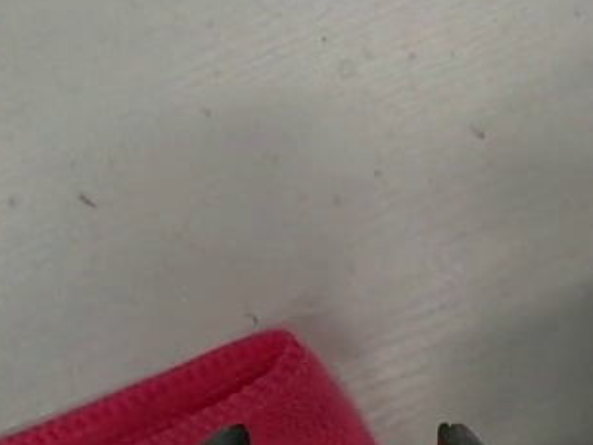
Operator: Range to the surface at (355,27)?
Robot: 204 mm
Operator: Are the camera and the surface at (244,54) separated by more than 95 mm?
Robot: yes
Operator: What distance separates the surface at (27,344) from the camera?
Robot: 211 mm
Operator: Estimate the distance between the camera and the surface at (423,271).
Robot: 212 mm
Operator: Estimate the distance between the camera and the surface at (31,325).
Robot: 210 mm
